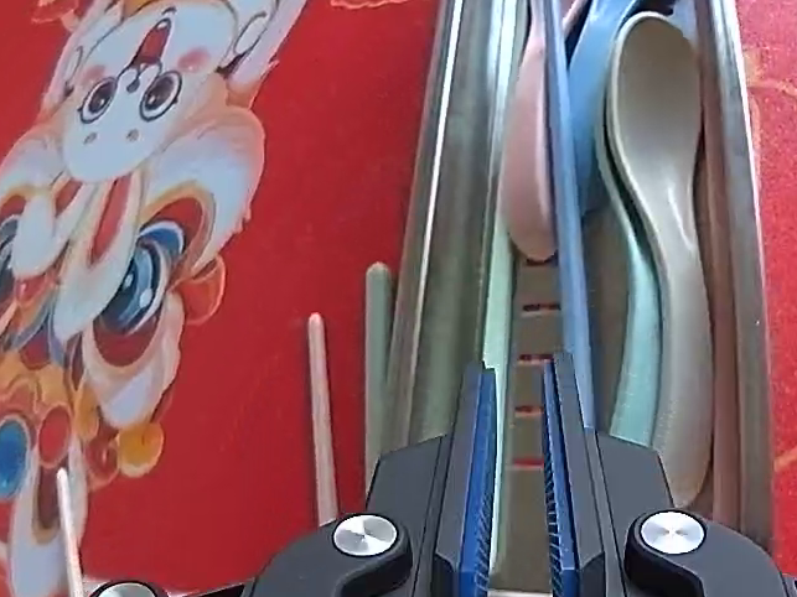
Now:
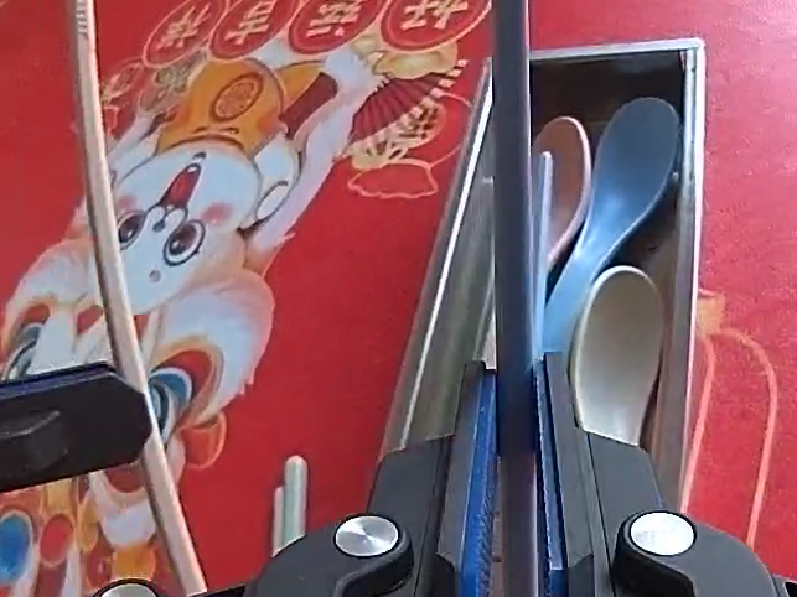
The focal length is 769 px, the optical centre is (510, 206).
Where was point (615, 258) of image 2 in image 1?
[636, 9]
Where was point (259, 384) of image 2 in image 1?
[257, 218]
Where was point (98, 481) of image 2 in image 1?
[92, 359]
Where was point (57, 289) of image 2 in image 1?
[31, 176]
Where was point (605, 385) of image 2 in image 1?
[648, 140]
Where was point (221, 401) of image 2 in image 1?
[217, 245]
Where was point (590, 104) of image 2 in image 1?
out of view
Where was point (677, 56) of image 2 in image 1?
out of view
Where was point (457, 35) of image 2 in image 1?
out of view
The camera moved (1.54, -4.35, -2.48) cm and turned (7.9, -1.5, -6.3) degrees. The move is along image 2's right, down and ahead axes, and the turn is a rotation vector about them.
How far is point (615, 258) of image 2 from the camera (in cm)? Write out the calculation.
Match in image 1: (636, 9)
Lens distortion: small
With the camera's turn undone = (636, 9) rotated by (-7.9, 1.5, 6.3) degrees = (668, 134)
Parallax in y = 134 - 258 = -124 px
Pixels from centre = 134 - 206 = -72 px
Depth = (focal length * move down - pixels from centre * move ahead) / parallax = (769 * (-4.35) - (-72) * (-2.48)) / (-124) = (-3345.15 - 178.56) / (-124) = -3523.71 / (-124) = 28.4 cm
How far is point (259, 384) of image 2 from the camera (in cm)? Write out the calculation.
Match in image 1: (257, 218)
Lens distortion: too large to triangulate
Estimated depth ≈ 31.8 cm
